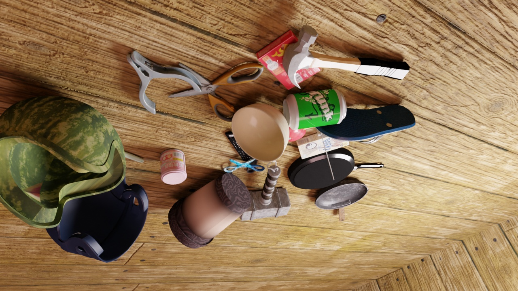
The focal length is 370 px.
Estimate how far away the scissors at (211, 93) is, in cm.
83.9
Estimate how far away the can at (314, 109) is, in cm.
90.8
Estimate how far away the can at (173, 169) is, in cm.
100.5
